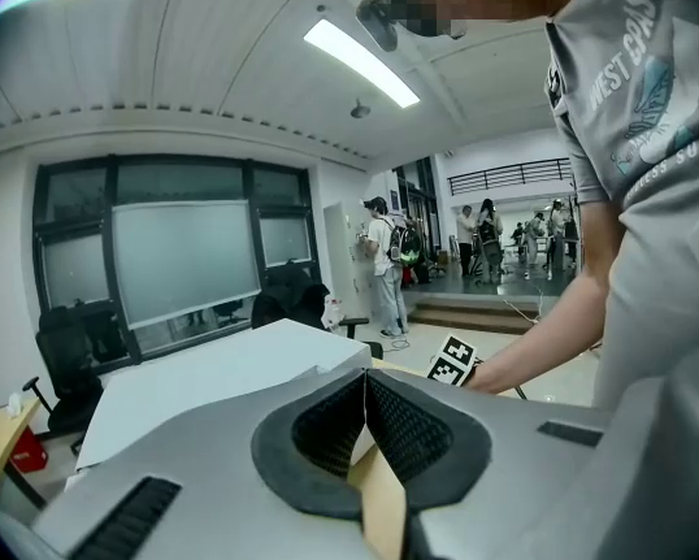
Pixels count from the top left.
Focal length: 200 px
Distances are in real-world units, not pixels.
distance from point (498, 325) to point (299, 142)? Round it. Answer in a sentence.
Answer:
The vector from point (498, 325) to point (299, 142) has a length of 372cm.
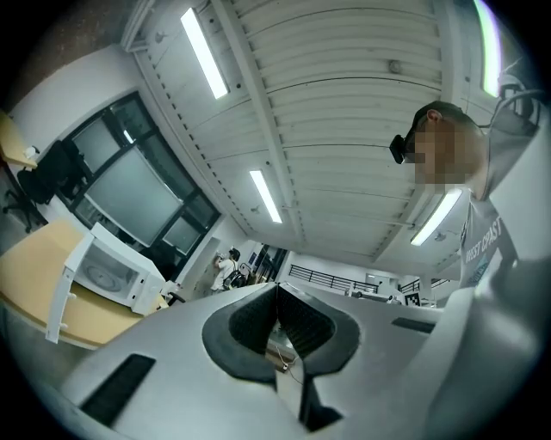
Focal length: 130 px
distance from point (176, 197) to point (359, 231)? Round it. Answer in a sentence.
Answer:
The vector from point (176, 197) to point (359, 231) has a length of 408cm.
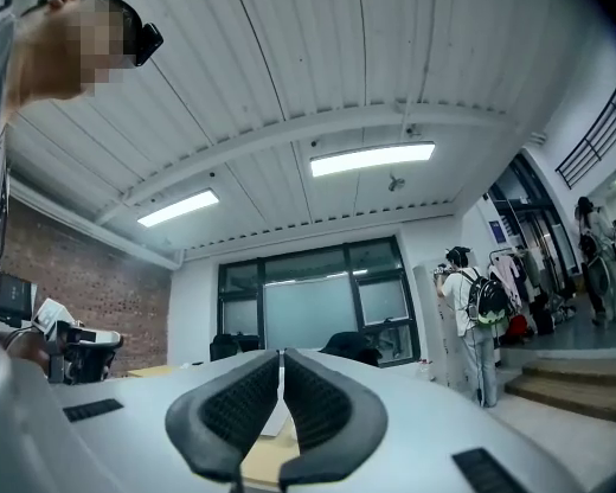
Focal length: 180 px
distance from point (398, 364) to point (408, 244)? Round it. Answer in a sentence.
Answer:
The vector from point (398, 364) to point (408, 244) has a length of 204cm.
